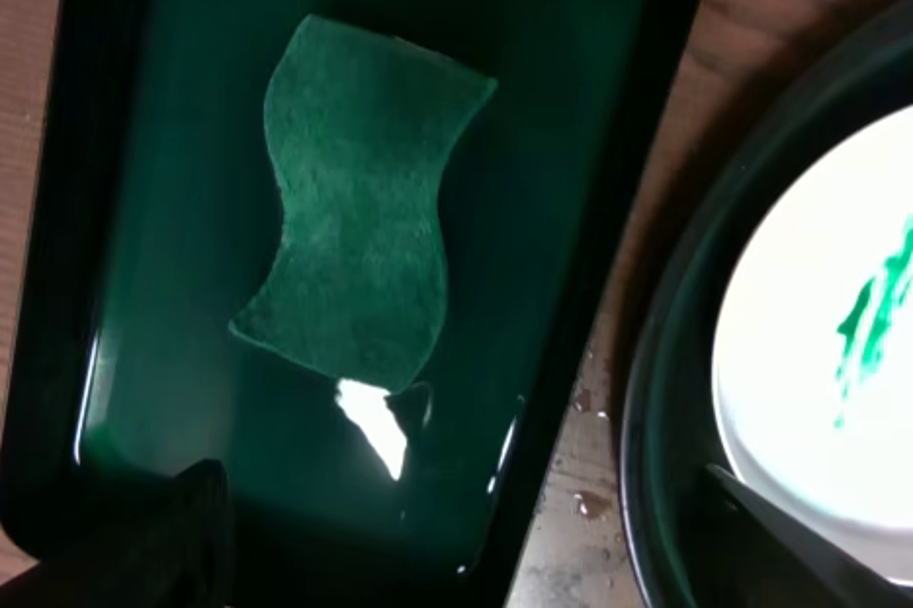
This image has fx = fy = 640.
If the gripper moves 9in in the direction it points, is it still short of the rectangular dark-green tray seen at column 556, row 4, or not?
No.
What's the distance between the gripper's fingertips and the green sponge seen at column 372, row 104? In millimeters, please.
144mm.
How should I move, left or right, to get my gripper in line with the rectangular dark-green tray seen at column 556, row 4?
Right.
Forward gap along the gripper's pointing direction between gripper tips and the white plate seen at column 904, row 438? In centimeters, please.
12.7cm.
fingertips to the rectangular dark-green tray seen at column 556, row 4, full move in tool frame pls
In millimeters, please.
36mm to the right, 58mm up, 176mm forward.
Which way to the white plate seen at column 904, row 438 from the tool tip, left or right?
Right.
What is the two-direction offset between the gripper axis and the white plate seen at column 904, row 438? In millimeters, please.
180mm to the right, 99mm down.
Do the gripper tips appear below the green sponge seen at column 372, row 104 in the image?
Yes.
